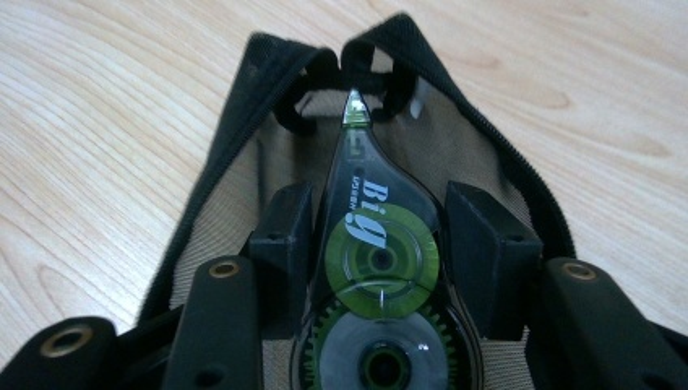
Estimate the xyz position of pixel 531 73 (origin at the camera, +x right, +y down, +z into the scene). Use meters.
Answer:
(0.103, -0.066, 0.192)

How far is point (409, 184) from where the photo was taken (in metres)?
0.087

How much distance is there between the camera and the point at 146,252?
16.4cm

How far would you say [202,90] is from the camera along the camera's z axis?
0.640 feet

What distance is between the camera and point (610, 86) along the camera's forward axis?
0.187 meters

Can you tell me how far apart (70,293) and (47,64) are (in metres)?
0.139

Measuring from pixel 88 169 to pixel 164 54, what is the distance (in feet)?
0.256

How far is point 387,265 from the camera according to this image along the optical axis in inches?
3.04

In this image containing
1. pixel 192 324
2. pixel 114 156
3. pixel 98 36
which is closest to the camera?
pixel 192 324

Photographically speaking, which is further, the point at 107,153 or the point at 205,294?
the point at 107,153

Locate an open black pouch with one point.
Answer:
(244,106)

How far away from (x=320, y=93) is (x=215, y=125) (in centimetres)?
5.9

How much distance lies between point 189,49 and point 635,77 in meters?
0.249

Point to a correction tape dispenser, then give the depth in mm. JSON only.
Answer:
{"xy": [369, 220], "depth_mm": 82}

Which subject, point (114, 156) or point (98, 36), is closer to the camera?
point (114, 156)

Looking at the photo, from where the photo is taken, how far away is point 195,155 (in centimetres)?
18.1

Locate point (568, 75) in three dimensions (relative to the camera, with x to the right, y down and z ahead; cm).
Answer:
(12.3, -6.5, 19.0)

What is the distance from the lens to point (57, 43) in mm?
211

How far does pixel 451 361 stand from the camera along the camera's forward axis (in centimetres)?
7.3
